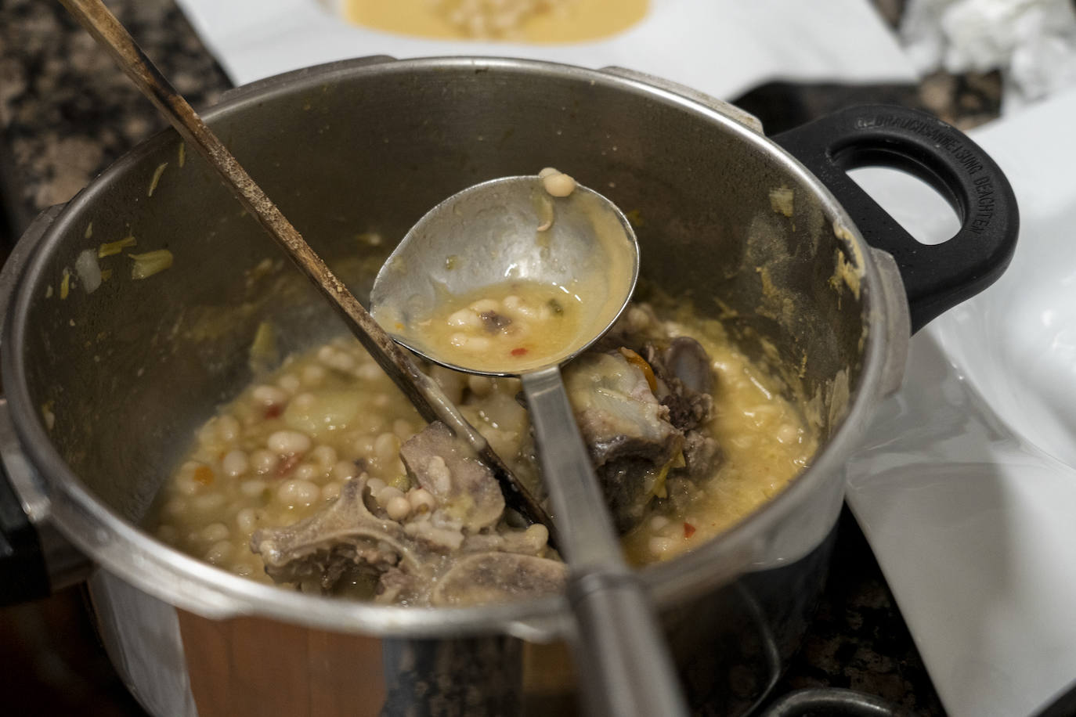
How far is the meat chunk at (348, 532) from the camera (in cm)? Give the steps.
Opposite edges: (252, 547), (413, 547)
Physical size ≈ 4.4 cm
Apparent size = 413 − 252 = 161 px
Focal length ≈ 1660 px
Distance from the camera = focal length × physical size ÷ apparent size = 1660 × 4.4 ÷ 161 = 45.4 cm
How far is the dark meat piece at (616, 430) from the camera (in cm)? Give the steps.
Opposite edges: (588, 354), (645, 513)
Physical size ≈ 5.1 cm
Apparent size = √((645 − 588)² + (513 − 354)²) = 169 px
Distance from the camera = focal length × physical size ÷ apparent size = 1660 × 5.1 ÷ 169 = 50.1 cm
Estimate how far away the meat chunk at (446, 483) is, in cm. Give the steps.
Opposite edges: (413, 436), (496, 522)
Physical size ≈ 3.4 cm
Apparent size = √((496 − 413)² + (522 − 436)²) = 120 px
Distance from the camera = focal length × physical size ÷ apparent size = 1660 × 3.4 ÷ 120 = 47.0 cm
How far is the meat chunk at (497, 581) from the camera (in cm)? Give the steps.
Opposite edges: (433, 586), (565, 569)
Physical size ≈ 3.5 cm
Apparent size = √((565 − 433)² + (586 − 569)²) = 133 px
Distance from the camera = focal length × physical size ÷ apparent size = 1660 × 3.5 ÷ 133 = 43.7 cm
